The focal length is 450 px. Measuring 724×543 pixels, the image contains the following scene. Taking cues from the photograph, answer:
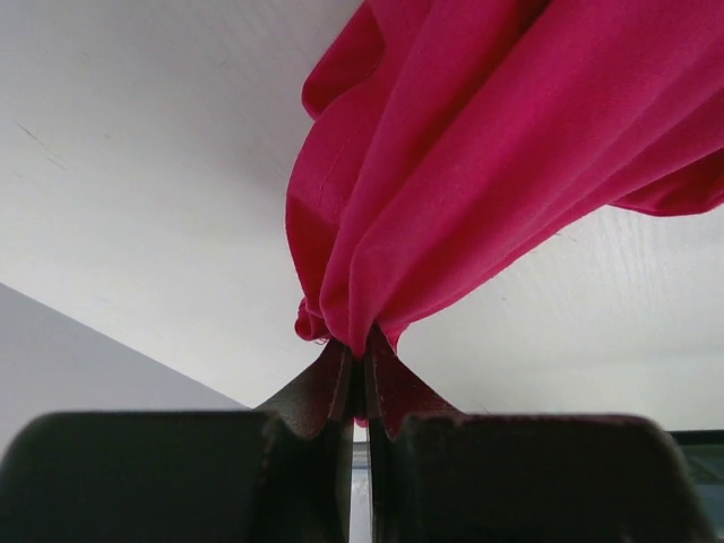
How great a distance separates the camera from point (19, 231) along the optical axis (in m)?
0.209

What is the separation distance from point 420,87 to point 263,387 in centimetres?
30.6

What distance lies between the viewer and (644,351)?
0.236m

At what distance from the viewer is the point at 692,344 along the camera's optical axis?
0.730 ft

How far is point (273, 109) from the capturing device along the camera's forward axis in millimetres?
134

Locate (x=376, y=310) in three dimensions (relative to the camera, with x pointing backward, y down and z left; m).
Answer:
(-0.125, 0.008, -0.004)

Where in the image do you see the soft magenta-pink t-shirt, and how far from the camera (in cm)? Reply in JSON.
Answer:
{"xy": [453, 170], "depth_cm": 11.3}

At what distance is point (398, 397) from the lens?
0.271ft

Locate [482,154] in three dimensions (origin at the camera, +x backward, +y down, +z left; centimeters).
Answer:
(-11.2, -3.2, -3.1)

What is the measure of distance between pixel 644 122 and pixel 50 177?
204mm

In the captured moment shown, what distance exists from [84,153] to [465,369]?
234 mm

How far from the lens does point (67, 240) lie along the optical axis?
0.210 m

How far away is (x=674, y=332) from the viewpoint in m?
0.215

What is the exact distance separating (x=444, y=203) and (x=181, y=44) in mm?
84

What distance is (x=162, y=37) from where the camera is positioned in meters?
0.119

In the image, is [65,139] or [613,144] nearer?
[613,144]

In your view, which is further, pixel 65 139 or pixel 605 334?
pixel 605 334

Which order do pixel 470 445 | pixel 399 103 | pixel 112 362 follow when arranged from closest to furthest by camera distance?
1. pixel 470 445
2. pixel 399 103
3. pixel 112 362
